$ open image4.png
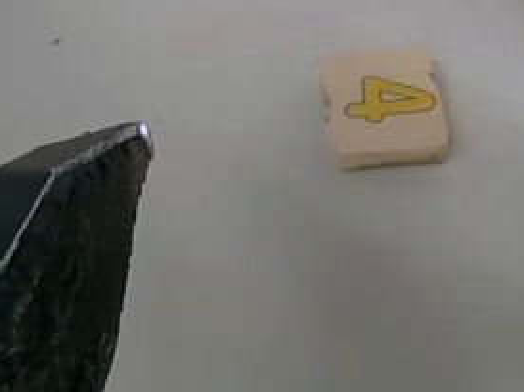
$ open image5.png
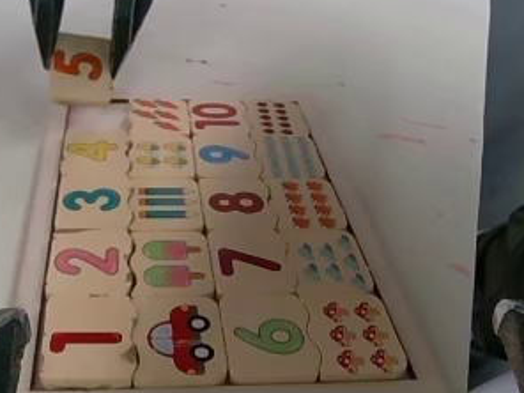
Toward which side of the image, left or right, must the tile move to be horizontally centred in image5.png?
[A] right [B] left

A

